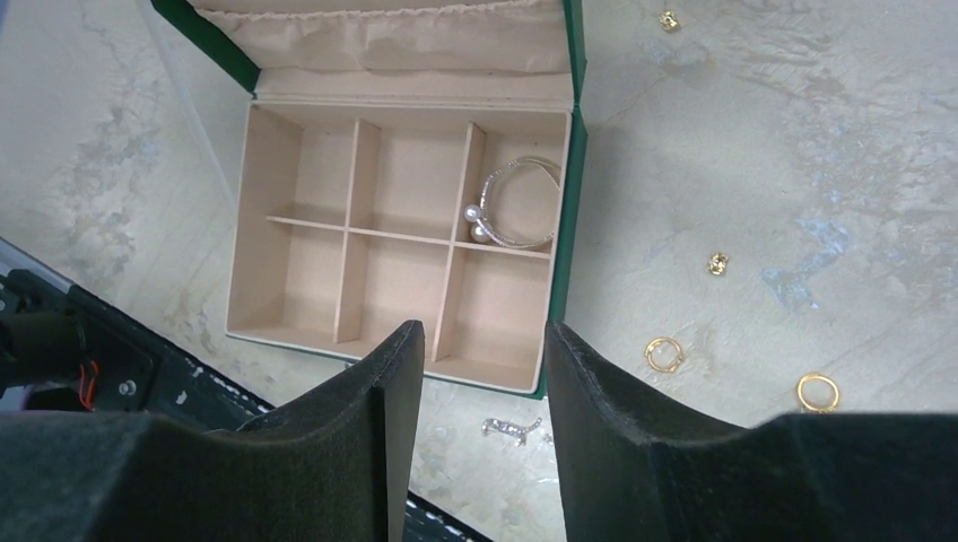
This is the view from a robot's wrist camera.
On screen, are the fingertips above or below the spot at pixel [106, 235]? In the image, the fingertips are below the spot at pixel [106, 235].
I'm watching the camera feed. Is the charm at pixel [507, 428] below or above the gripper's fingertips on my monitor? The charm at pixel [507, 428] appears below the gripper's fingertips in the photo.
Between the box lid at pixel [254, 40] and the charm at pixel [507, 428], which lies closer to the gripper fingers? The charm is the closer one.
